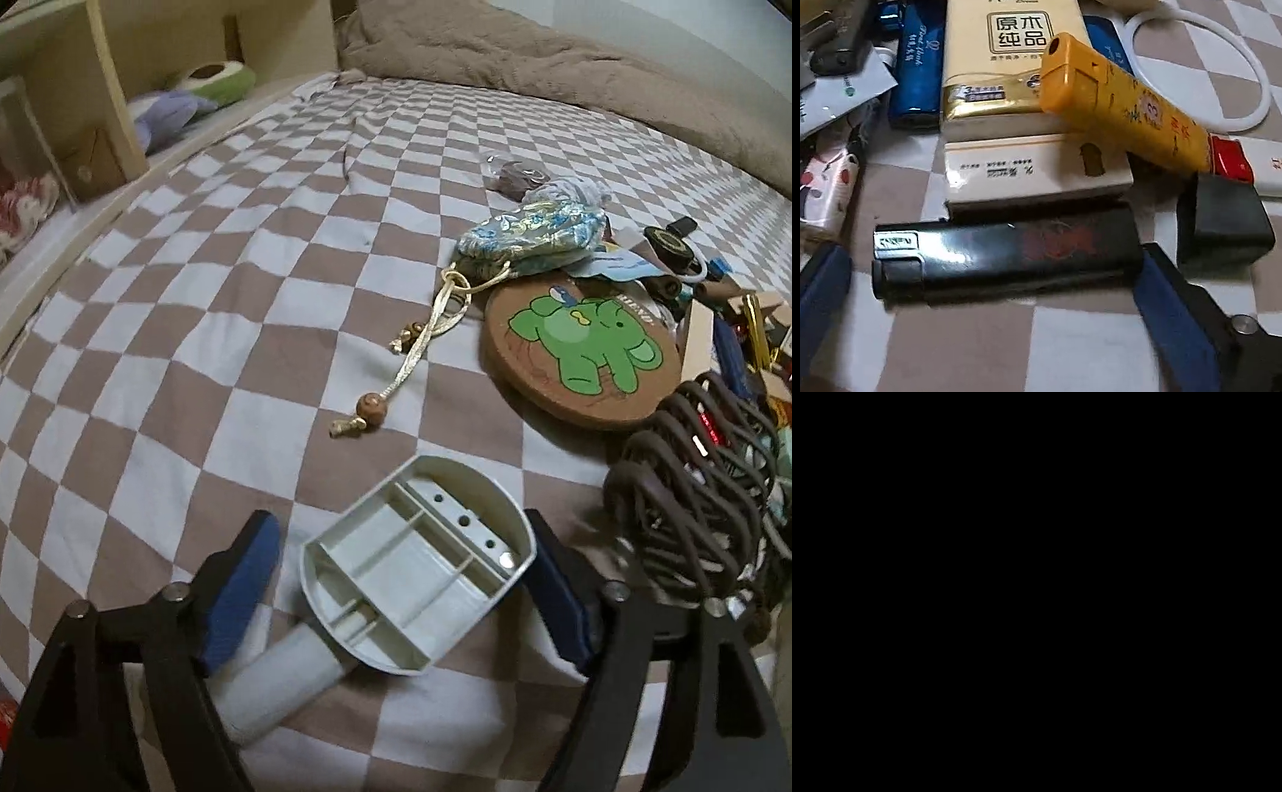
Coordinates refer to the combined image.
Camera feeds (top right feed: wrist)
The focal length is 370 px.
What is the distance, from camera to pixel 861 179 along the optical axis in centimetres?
11.8

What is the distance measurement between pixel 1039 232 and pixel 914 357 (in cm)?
5.2

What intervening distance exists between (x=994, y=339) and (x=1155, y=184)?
0.255 ft

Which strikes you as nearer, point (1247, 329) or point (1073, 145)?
point (1247, 329)

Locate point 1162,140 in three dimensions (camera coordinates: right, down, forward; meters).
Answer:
(0.040, -0.017, 0.116)

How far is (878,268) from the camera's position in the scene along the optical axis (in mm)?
100

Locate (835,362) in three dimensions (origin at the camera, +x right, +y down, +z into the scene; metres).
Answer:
(-0.057, 0.051, 0.089)

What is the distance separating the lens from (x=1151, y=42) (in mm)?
171

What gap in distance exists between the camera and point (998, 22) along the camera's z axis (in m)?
0.13

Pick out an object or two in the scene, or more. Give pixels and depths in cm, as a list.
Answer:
- black lighter [1007, 252]: 10.6 cm
- yellow tube [1124, 104]: 10.9 cm
- tissue pack [998, 53]: 12.0 cm

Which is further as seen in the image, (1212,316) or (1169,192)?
(1169,192)

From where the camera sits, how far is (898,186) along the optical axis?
0.12 metres

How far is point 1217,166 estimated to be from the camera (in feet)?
0.42

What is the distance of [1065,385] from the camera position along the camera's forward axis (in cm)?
9.6

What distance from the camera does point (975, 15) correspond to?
128 mm

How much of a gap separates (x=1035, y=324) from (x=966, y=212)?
3.9 cm

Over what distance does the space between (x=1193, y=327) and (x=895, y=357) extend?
0.08 meters

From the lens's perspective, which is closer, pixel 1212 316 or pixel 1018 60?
pixel 1212 316
